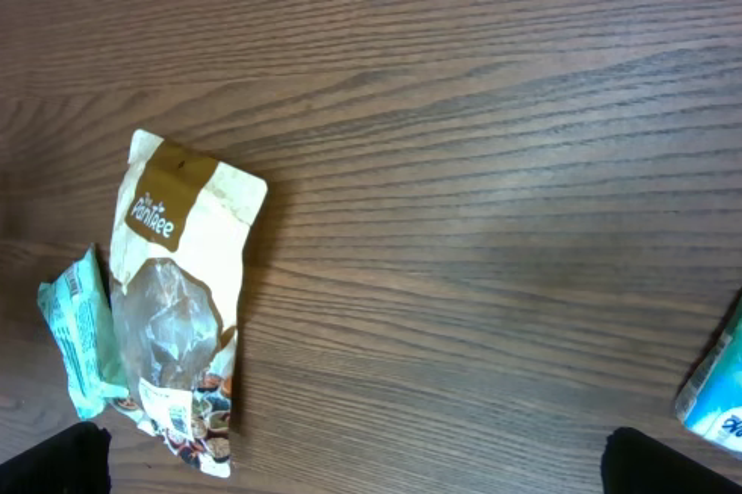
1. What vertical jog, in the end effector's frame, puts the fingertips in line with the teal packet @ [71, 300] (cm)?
down by 11
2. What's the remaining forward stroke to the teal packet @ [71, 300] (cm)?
27
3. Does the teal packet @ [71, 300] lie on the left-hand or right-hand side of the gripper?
left
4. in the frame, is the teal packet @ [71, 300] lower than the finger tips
no
